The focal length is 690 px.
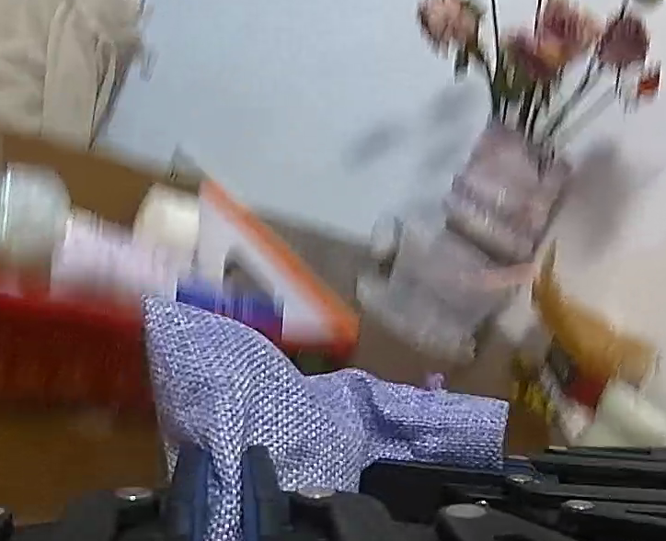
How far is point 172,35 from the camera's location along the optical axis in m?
1.83

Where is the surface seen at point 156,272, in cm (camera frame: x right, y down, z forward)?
(-10.8, 0.1, 41.2)

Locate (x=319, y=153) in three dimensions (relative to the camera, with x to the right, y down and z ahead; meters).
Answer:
(-0.023, -0.218, 1.275)

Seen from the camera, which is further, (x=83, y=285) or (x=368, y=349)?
(x=368, y=349)

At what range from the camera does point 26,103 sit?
3.394 ft

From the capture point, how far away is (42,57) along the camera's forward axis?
3.407 ft

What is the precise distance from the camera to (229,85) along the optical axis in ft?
5.13

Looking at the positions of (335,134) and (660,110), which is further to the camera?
(335,134)

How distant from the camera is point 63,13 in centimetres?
104.0

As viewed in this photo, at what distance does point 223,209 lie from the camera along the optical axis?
1.701 ft

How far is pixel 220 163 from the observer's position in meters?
1.53

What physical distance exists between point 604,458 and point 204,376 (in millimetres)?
159

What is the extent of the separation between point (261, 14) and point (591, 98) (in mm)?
901

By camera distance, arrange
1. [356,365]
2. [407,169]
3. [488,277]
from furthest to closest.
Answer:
[407,169] → [488,277] → [356,365]

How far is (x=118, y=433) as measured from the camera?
1.039ft

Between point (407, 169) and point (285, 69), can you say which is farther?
point (285, 69)

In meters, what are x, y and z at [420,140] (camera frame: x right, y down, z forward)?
(0.145, -0.210, 1.095)

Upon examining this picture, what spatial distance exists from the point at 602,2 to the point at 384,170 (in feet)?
1.51

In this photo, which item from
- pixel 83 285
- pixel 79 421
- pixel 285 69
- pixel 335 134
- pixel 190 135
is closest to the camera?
pixel 79 421

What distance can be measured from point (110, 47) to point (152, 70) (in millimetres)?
824

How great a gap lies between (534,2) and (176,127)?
103.8 centimetres

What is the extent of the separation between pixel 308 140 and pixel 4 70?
58.1cm

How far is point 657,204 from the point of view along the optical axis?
779 mm
